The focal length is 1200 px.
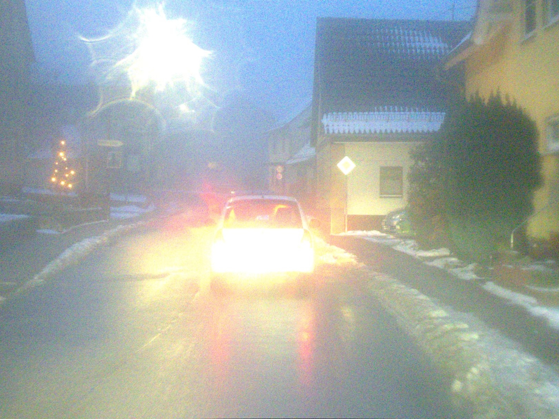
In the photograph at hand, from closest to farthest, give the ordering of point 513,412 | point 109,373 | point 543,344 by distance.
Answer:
point 513,412 → point 109,373 → point 543,344

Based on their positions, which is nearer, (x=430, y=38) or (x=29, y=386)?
(x=29, y=386)

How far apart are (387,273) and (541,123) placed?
3546 mm

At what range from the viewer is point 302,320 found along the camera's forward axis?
56.0 feet

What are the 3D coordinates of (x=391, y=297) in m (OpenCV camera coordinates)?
(1.55, 1.20, 16.44)

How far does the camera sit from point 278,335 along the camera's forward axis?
1706 cm

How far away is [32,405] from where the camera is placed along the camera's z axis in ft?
27.9

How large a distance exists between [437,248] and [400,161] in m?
12.4

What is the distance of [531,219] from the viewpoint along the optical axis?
1967 centimetres

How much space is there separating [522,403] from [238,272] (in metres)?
9.06

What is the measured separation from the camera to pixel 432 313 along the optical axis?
44.0ft

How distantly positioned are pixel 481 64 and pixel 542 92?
6142mm

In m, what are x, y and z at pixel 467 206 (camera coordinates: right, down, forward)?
(3.10, -0.04, 19.68)

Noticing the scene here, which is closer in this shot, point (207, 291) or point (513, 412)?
point (513, 412)

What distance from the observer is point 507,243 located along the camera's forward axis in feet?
64.5

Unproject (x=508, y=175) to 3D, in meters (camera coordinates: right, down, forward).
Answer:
(3.71, -0.56, 19.36)

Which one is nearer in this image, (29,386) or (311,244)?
(29,386)

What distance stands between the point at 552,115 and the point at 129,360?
1292cm

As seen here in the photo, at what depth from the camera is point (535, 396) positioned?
8750 millimetres

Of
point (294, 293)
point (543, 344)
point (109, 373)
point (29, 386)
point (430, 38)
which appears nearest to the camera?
point (29, 386)

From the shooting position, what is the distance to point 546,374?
9.65 m

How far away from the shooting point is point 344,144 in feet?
123

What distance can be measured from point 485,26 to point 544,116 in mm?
3035
